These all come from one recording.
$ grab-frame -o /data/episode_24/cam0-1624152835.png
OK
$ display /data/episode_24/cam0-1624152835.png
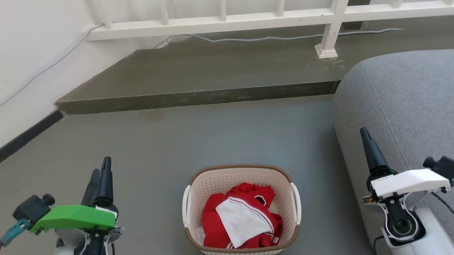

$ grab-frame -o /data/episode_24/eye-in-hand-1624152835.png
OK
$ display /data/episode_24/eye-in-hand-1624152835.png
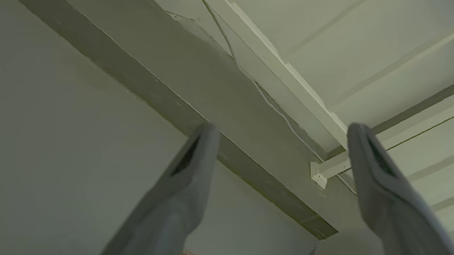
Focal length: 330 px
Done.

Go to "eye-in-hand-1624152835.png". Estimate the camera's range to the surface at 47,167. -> Approximately 53.8 centimetres.
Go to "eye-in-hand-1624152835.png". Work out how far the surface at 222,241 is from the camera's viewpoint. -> Approximately 71.4 centimetres.
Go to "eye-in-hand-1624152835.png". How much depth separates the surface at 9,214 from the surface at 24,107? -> Approximately 8.8 centimetres.
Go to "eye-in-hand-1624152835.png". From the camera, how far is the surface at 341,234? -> Approximately 73.3 centimetres.
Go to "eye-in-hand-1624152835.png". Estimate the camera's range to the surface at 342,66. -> Approximately 103.4 centimetres.
